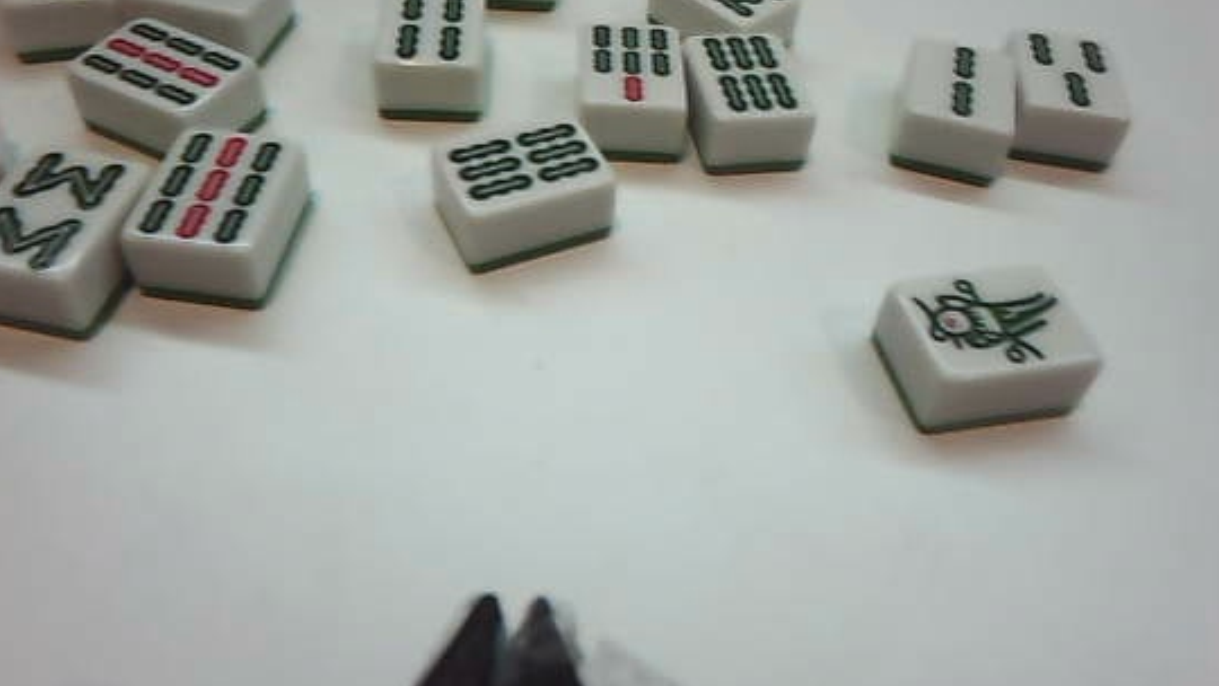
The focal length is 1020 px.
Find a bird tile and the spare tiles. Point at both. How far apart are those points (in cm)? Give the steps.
Bird tile: at (987, 346), depth ≈ 24.6 cm
Spare tiles: at (522, 183), depth ≈ 27.5 cm
Gap in the image plane ≈ 12.1 cm
Depth gap = 27.5 − 24.6 = 2.9 cm
Straight-line distance = √(gap in the image plane² + depth gap²) = √(12.1² + 2.9²) = 12.4 cm
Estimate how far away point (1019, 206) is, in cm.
31.6
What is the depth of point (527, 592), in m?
0.217
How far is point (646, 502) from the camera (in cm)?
23.4
